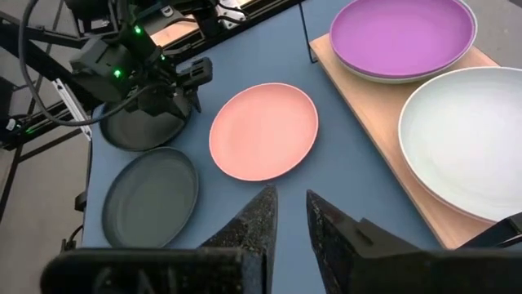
**Question:** What distance separates the pink plate at (x=265, y=125) from the grey plate at (x=152, y=191)? [cm] Return JSON.
**Answer:** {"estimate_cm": 23.7}

**Question:** Planning a pinch grasp on the pink plate at (x=265, y=125): how wide is it? [cm] Return JSON.
**Answer:** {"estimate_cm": 19.3}

